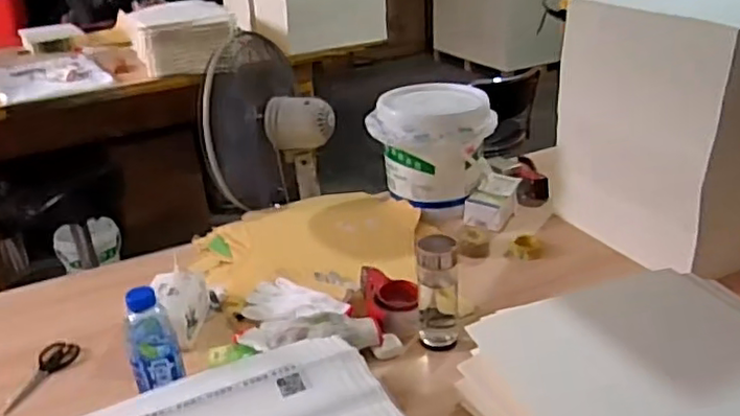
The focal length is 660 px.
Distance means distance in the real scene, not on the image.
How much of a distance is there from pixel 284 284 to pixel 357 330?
0.653 feet

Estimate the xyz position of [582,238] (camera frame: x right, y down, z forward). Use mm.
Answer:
(446, 65, 1376)

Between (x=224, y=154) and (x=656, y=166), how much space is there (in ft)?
3.137

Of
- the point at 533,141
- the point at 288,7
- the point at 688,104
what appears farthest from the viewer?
the point at 288,7

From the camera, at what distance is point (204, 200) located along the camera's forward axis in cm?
287.9

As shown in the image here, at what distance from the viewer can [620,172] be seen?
124.4cm

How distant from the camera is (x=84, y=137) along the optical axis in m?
2.516

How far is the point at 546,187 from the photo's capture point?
1.490 m

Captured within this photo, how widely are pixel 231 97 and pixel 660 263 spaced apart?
0.985 meters

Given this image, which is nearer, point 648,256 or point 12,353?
point 12,353

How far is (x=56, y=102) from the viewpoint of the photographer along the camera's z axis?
2362 mm

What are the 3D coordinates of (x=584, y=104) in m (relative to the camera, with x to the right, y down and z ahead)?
(0.421, -0.204, 1.287)

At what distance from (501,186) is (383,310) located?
0.467 meters

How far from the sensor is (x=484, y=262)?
1320 millimetres

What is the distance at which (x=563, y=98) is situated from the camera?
1336mm

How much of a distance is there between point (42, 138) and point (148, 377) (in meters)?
1.842

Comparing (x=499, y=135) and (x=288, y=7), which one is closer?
(x=499, y=135)

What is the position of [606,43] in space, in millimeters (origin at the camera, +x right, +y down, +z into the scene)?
(435, -302, 1205)

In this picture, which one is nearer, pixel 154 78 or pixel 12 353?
pixel 12 353

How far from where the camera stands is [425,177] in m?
1.415

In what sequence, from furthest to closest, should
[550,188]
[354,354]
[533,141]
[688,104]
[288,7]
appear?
[288,7] > [533,141] > [550,188] > [688,104] > [354,354]

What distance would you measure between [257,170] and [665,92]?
904 millimetres

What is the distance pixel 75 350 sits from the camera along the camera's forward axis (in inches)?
43.06
